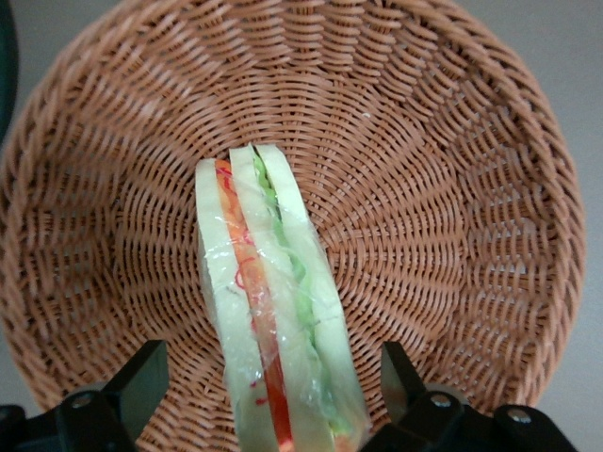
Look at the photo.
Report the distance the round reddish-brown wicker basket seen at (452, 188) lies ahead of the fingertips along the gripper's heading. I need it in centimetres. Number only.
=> 6.9
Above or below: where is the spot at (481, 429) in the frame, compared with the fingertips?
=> below
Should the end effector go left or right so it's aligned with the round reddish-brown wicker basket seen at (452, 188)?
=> right
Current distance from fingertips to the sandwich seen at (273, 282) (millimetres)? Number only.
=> 38
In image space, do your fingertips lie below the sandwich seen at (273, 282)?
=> yes
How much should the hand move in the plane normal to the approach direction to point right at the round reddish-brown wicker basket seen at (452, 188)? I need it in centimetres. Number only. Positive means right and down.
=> 10.3, -6.7
